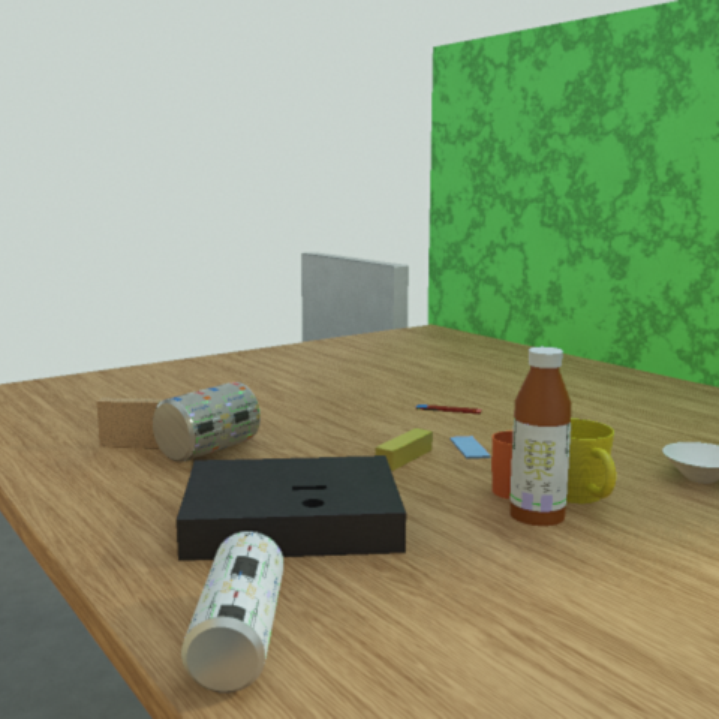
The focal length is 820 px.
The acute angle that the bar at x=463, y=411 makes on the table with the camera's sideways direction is 15°.
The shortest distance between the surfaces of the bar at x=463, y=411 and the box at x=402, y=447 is 16 centimeters.
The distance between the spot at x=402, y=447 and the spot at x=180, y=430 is 25 centimeters.
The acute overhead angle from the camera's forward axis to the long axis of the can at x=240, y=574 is 0°.
